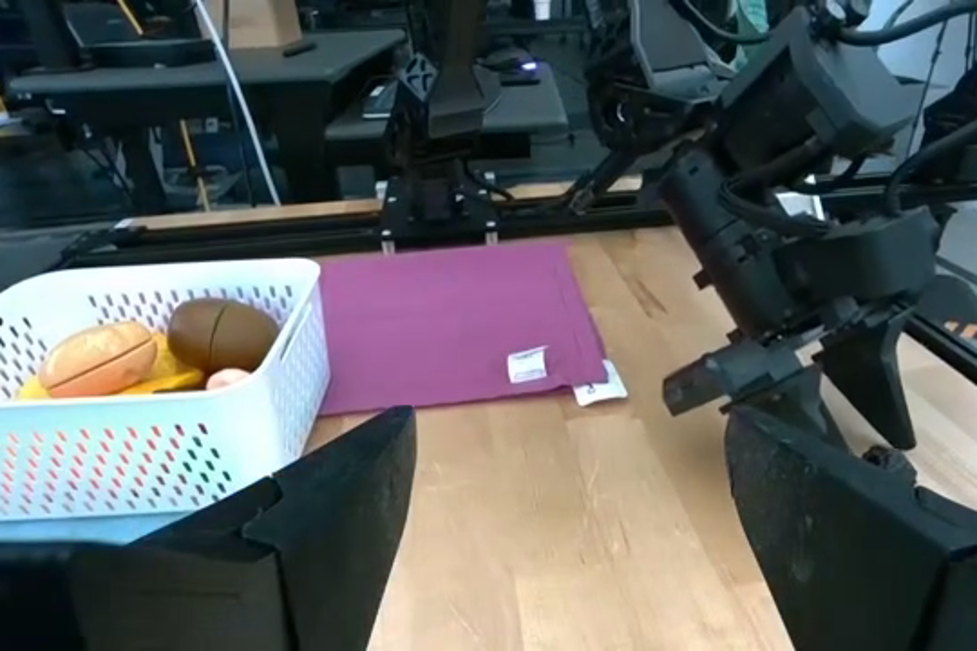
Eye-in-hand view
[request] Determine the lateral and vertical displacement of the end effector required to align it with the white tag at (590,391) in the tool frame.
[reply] Aligning the claw with the white tag at (590,391) in the gripper's own frame takes 3.5 centimetres to the right and 11.3 centimetres down.
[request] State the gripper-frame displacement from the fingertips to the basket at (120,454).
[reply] Shift 20.3 centimetres to the left, 9.6 centimetres down and 14.5 centimetres forward.
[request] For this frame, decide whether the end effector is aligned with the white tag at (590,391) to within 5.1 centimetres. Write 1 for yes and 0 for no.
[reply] 0
